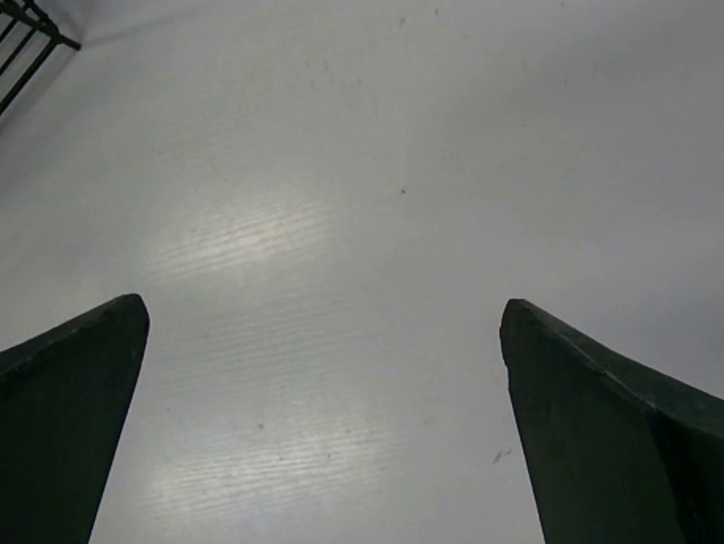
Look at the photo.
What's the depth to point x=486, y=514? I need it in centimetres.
35.1 cm
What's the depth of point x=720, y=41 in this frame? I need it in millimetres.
321 mm
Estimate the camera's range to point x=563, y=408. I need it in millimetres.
108 mm
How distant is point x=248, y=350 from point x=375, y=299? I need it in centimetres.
8.2 cm
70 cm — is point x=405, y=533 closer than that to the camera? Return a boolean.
true
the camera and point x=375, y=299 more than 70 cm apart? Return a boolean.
false
